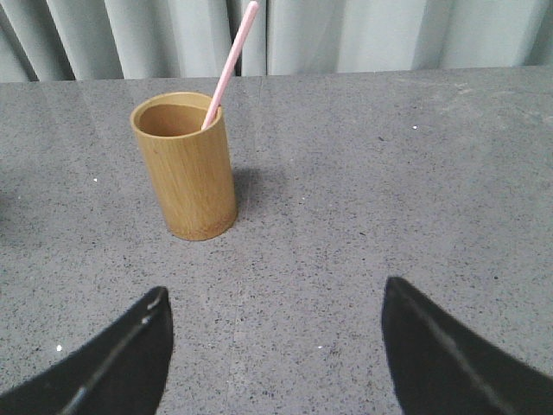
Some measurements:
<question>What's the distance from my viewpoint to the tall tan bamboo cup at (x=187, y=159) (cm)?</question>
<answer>I'd say 36.5 cm.</answer>
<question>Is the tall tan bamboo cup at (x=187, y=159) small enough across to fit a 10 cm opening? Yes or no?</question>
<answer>Yes</answer>
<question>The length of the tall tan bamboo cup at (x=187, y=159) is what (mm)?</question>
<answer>Somewhere around 147 mm.</answer>
